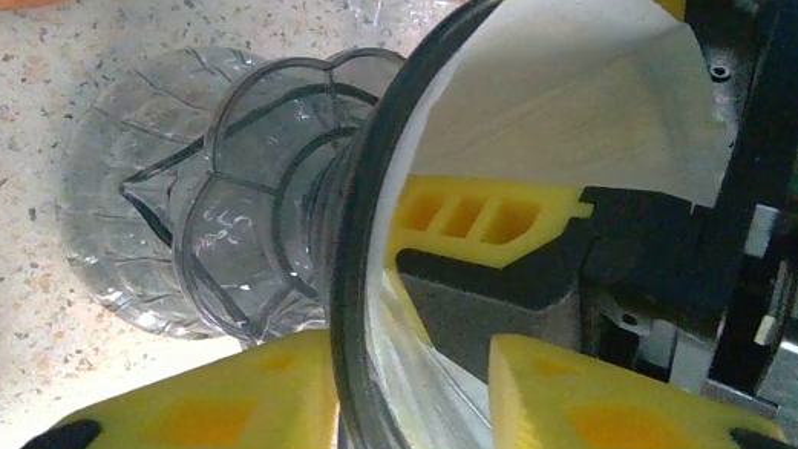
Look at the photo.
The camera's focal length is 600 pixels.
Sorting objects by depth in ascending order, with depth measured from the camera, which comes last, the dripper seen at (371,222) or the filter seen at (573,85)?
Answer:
the filter
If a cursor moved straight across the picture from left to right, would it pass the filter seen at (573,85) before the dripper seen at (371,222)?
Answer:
no
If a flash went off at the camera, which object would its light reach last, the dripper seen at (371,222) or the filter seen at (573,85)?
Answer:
the filter
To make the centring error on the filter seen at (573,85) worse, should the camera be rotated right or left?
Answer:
left
